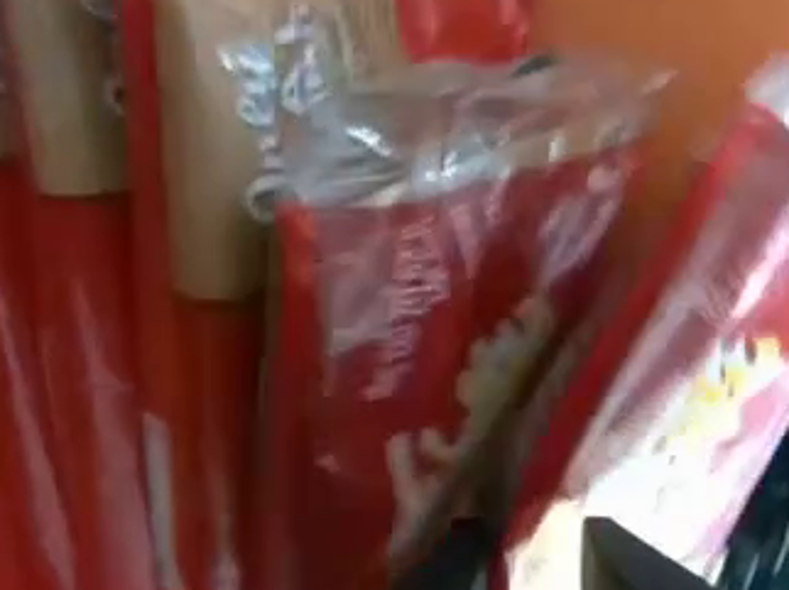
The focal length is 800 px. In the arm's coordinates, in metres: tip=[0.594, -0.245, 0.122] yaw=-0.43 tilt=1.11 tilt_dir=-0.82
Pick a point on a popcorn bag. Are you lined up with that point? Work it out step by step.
Popcorn bag: pixel (251, 40)
Where the gripper would land if lowered straight down: (542, 544)
Offset right in the image: about -0.014 m
Offset up in the image: about 0.066 m
Image right, in the arm's axes = (cos(yaw), sin(yaw)) = (cos(-0.43), sin(-0.43)) = (0.909, -0.417)
Image up, in the arm's axes = (-sin(yaw), cos(yaw)) = (0.417, 0.909)
Move = offset right * image right + offset up * image up = -0.014 * (0.909, -0.417) + 0.066 * (0.417, 0.909) = (0.015, 0.066) m
Goal = tip + move = (0.594, -0.245) + (0.015, 0.066) = (0.609, -0.179) m
Length of the move = sqrt(0.015^2 + 0.066^2) = 0.068 m
Lined up (within 0.02 m)? 0.068 >= 0.02, so no
